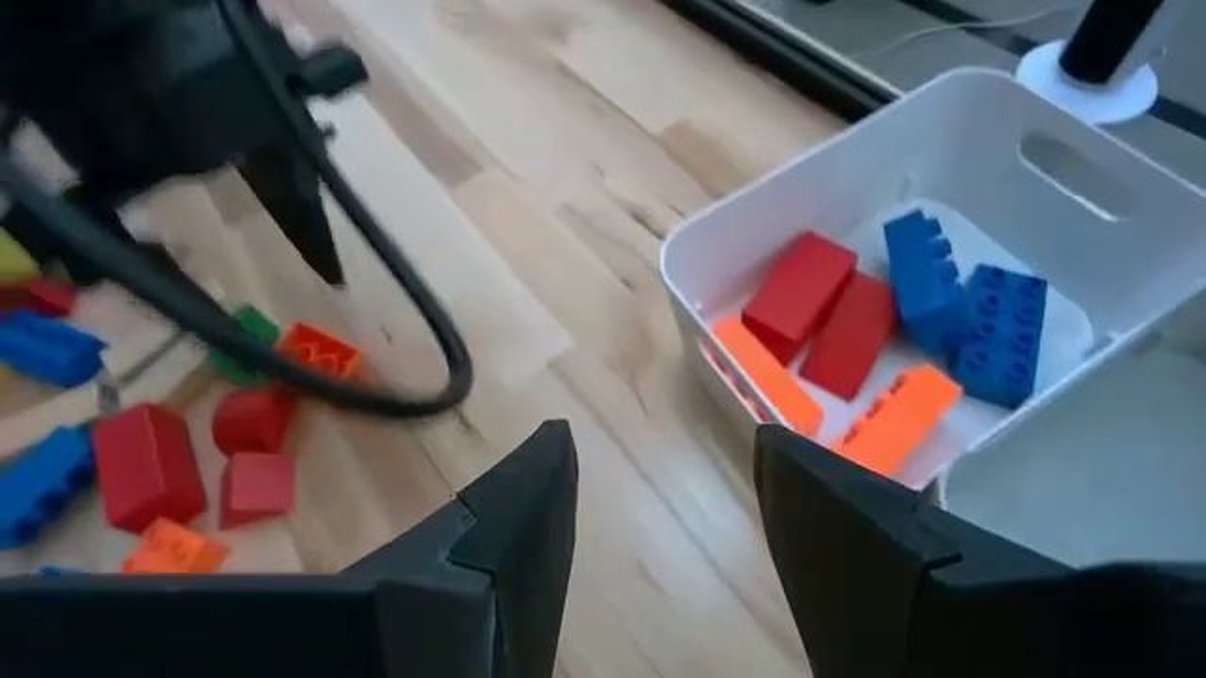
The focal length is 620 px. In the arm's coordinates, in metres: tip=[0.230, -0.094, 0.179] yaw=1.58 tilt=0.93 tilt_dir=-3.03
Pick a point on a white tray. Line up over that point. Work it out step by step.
White tray: pixel (756, 208)
Where the gripper would land: (697, 615)
Offset right in the picture ≈ 0.040 m
Offset up in the picture ≈ 0.162 m
Picture right, in the arm's axes = (cos(yaw), sin(yaw)) = (cos(1.58), sin(1.58)) = (-0.009, 1.000)
Picture up, in the arm's axes = (-sin(yaw), cos(yaw)) = (-1.000, -0.009)
Move = offset right · picture right + offset up · picture up = 0.040 · (-0.009, 1.000) + 0.162 · (-1.000, -0.009) = (-0.162, 0.039) m
New position = tip + move = (0.230, -0.094) + (-0.162, 0.039) = (0.068, -0.055) m
Length of the move = √((-0.162)² + 0.039²) = 0.167 m
Already lined up (within 0.02 m)? 0.167 ≥ 0.02, so no
